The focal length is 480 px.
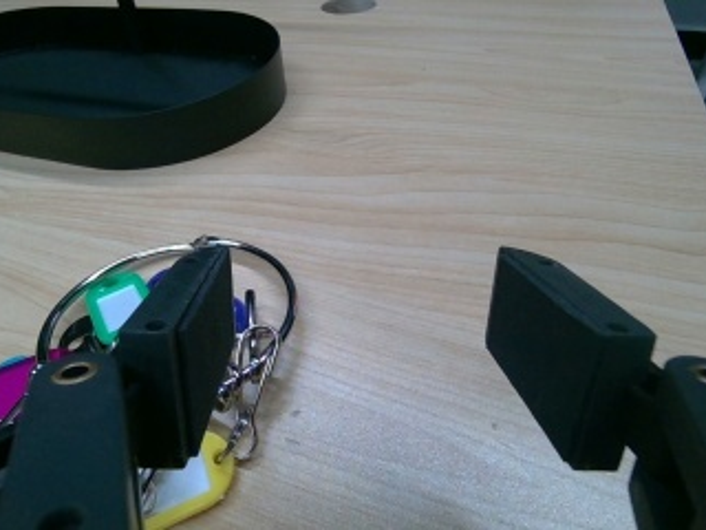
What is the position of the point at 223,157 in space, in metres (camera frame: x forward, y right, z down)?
(0.251, -0.069, -0.057)

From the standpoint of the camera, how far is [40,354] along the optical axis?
15.2 centimetres

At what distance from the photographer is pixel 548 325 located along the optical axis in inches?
3.20

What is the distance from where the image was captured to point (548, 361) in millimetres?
82

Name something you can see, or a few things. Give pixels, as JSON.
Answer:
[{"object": "small grey disc", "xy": [347, 5]}]

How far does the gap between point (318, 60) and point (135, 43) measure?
0.473 feet

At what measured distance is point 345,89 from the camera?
30.4 cm

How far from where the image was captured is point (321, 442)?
13.9cm

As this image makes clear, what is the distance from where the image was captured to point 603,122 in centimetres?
26.2

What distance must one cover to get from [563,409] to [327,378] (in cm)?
8.9

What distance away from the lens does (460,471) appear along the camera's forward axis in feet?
0.436

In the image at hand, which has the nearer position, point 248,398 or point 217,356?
point 217,356

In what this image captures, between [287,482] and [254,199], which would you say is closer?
[287,482]

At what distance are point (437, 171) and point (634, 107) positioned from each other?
127mm

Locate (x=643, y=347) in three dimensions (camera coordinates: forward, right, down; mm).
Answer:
(69, 40, 12)

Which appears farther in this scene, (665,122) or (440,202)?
(665,122)

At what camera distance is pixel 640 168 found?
231mm

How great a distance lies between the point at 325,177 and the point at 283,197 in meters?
0.024
